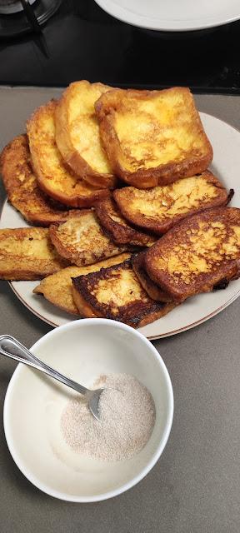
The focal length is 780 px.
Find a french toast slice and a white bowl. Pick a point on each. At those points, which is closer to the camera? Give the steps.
French toast slice: pixel (152, 135), depth ≈ 72.2 cm
White bowl: pixel (52, 398), depth ≈ 60.0 cm
Compare the depths: 60.0 < 72.2
Closer: white bowl
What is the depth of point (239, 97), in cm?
82.0
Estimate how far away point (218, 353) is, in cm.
66.9
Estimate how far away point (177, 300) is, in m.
0.63
